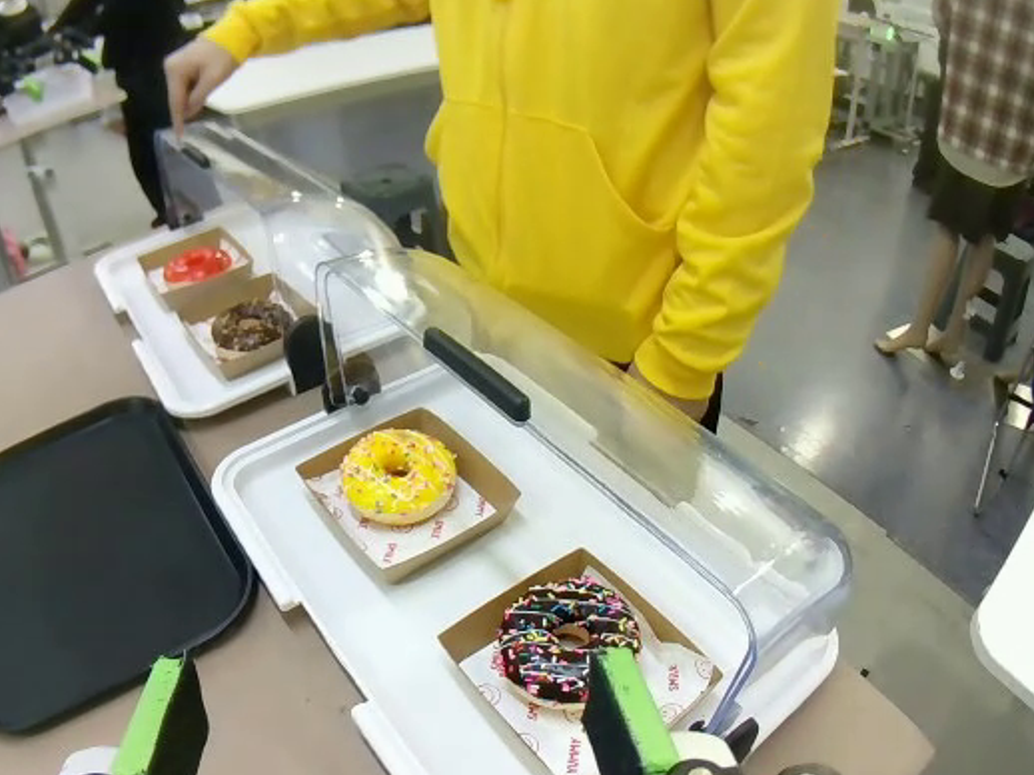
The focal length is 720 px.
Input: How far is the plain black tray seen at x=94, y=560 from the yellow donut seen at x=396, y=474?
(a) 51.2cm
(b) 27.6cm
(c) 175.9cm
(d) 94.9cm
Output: b
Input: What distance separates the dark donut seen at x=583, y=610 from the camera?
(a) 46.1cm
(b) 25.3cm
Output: a
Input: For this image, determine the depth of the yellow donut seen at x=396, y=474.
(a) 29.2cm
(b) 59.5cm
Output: b
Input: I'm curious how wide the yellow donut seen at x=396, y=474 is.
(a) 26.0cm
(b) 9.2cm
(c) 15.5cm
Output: b
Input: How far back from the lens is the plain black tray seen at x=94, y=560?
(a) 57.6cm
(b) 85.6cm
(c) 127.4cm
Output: a
